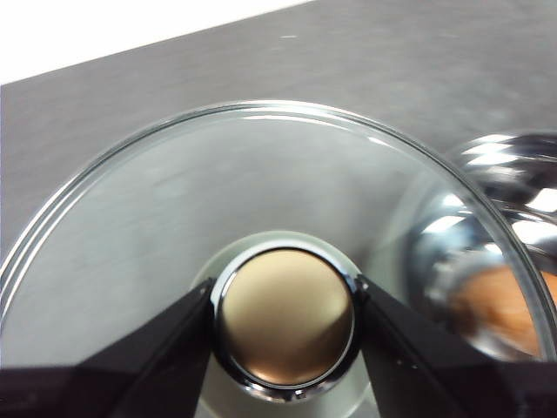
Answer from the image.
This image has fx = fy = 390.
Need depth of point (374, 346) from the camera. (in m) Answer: About 0.111 m
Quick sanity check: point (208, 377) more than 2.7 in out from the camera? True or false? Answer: True
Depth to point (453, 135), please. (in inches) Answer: About 18.8 in
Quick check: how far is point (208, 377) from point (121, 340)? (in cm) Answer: About 3.9 cm
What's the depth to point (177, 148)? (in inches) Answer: About 19.0 in
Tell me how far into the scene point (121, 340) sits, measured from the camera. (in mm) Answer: About 89 mm
